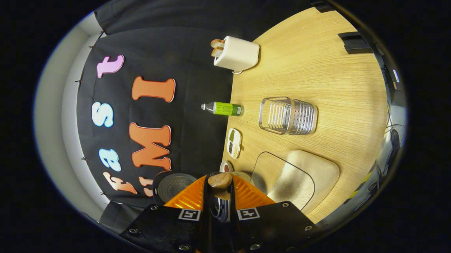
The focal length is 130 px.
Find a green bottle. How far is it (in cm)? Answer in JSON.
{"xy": [223, 108], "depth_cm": 56.1}
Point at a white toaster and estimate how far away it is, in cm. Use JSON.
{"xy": [238, 54], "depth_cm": 41.5}
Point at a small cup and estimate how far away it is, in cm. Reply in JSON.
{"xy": [225, 166], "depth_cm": 70.5}
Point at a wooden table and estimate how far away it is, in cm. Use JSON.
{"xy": [318, 74], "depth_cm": 19.5}
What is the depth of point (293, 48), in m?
0.258
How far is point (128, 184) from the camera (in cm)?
75.6
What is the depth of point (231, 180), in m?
0.118
